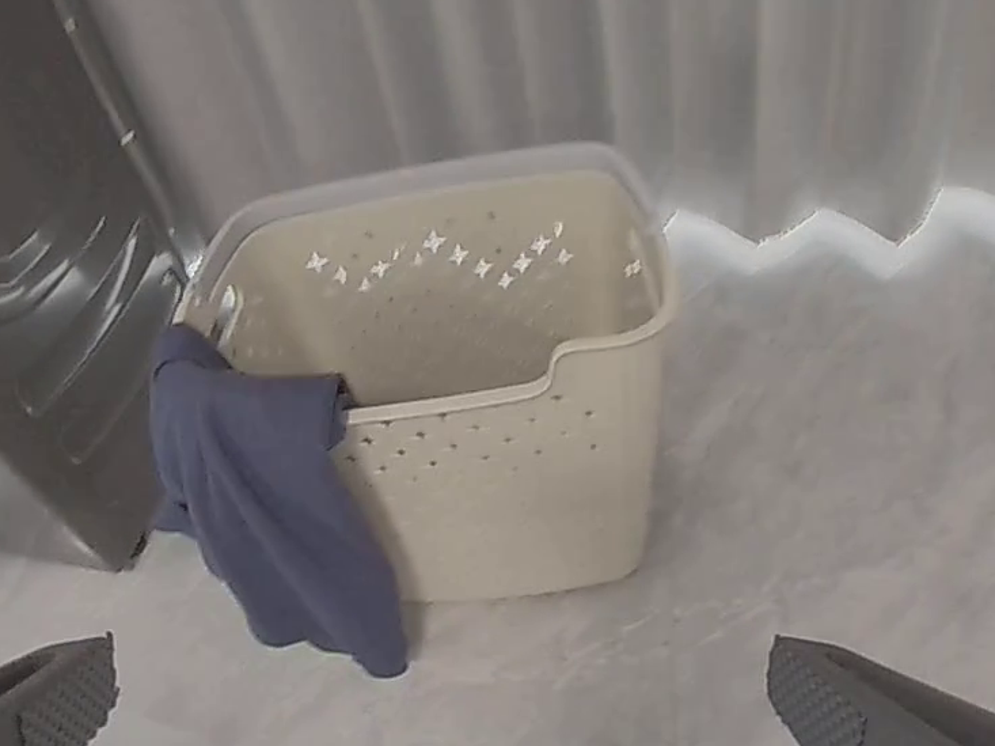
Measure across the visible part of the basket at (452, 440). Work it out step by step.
Physical span ≈ 41.1 cm
Edge pixels: (403, 171), (482, 598)
Span in the image = √((482 - 403)² + (598 - 171)²) = 434 px
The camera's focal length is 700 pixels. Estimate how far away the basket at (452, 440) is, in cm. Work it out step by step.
Depth = focal length × physical span / span in the image = 700 × 41.1 / 434 = 66.3 cm
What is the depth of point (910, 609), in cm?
54.1
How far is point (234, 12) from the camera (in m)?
0.94
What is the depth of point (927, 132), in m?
0.76
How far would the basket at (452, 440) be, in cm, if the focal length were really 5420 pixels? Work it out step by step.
Depth = focal length × physical span / span in the image = 5420 × 41.1 / 434 = 513.3 cm
